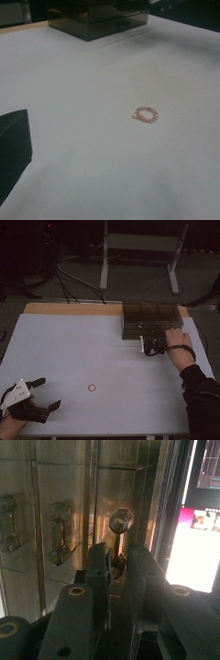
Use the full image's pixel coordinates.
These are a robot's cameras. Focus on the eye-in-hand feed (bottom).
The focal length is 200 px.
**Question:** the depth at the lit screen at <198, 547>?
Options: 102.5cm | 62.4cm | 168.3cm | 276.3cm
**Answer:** 168.3cm

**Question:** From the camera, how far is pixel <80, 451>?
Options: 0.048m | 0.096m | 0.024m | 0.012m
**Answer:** 0.096m

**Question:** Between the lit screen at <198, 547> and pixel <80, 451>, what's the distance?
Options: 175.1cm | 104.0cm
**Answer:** 175.1cm

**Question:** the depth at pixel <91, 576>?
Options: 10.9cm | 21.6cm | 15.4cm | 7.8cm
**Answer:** 7.8cm

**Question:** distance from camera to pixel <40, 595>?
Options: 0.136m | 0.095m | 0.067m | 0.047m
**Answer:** 0.136m

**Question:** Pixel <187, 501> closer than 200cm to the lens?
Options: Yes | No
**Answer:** Yes

